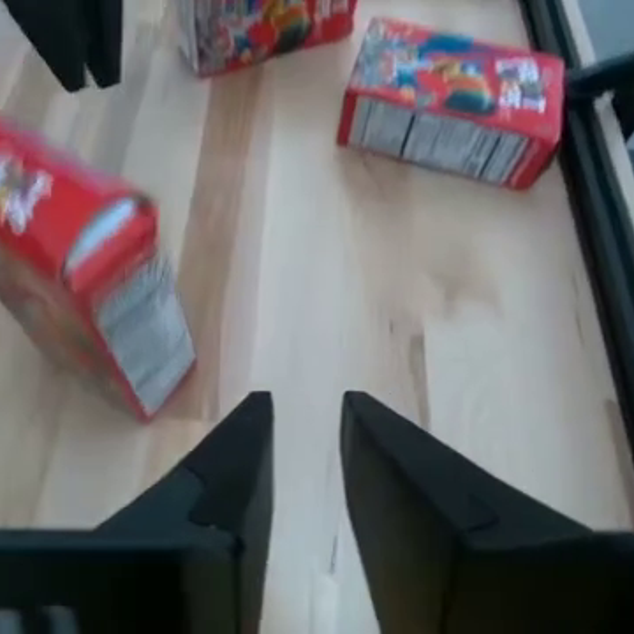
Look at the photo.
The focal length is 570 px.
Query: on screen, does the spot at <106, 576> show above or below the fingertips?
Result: below
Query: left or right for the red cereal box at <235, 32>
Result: left
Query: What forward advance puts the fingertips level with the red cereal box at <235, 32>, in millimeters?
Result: 313 millimeters
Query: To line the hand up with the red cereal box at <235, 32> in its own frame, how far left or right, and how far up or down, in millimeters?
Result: left 25 millimeters; up 101 millimeters
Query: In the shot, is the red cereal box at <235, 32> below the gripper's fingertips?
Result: no
